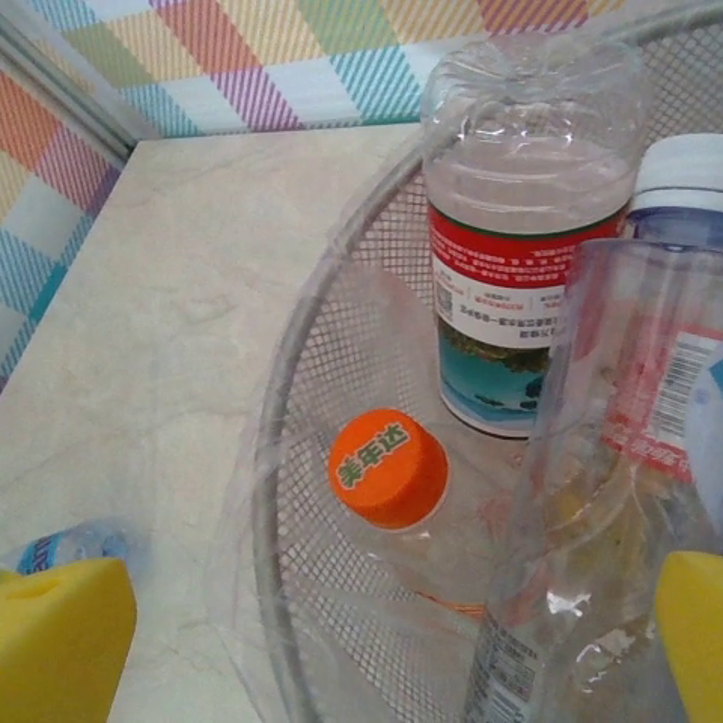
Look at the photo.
- Nudge the bottle near x=532, y=116 a little leftward in the picture: are the ribbed white cap near x=713, y=172 and the bottle near x=532, y=116 then closer together or further apart?
= further apart
- To crop away whatever lies beyond the bottle near x=532, y=116, on the side opposite the ribbed white cap near x=713, y=172, which edge of the image would you trim, left or right?
= left
